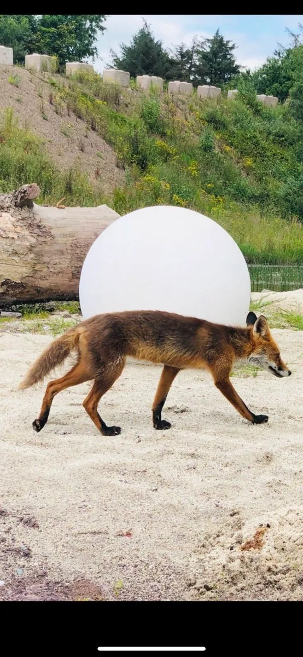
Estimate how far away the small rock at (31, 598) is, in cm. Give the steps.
Opposite edges: (21, 598), (40, 598)
Real span ≈ 7.0 cm
Span in pixels = 40 − 21 = 19 px
Focal length ≈ 750 px
Distance = focal length × real span / span in pixels = 750 × 7.0 / 19 = 276.3 cm
